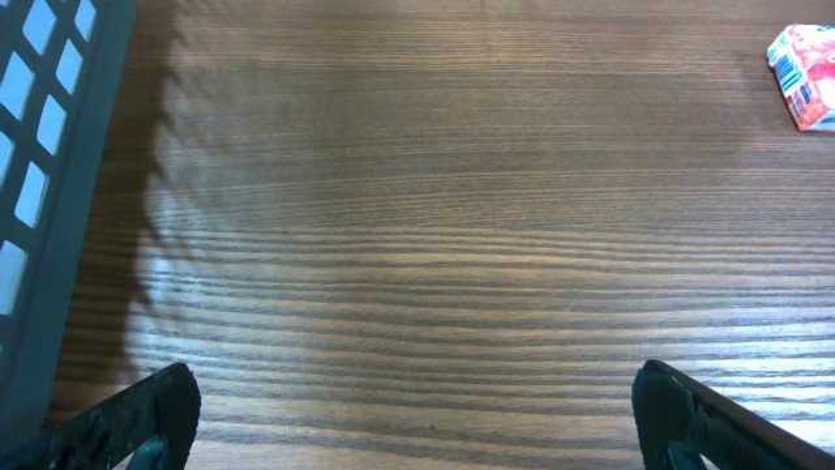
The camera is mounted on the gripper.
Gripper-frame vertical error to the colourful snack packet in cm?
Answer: In end-effector coordinates, the vertical delta from the gripper's pointing axis to the colourful snack packet is 5.9 cm up.
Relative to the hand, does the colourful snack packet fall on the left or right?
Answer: To center on the colourful snack packet, the arm must translate right.
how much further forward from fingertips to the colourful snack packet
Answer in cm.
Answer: The gripper's remaining advance to be level with the colourful snack packet is 23.3 cm.
